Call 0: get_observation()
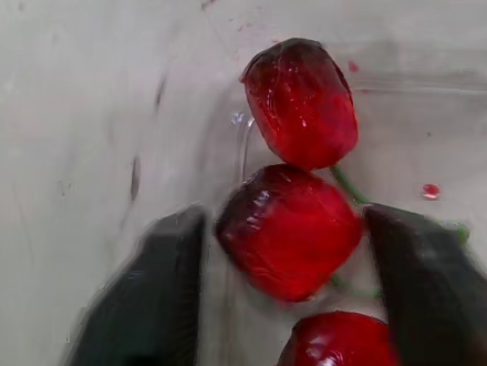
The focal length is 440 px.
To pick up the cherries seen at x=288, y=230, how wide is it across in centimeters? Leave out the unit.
2.8
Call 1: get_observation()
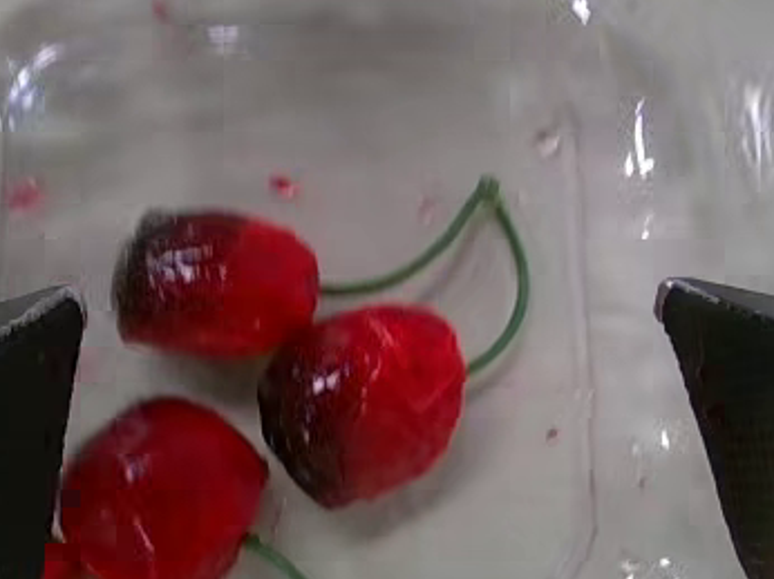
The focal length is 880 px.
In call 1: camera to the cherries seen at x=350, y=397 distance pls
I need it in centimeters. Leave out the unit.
13.0
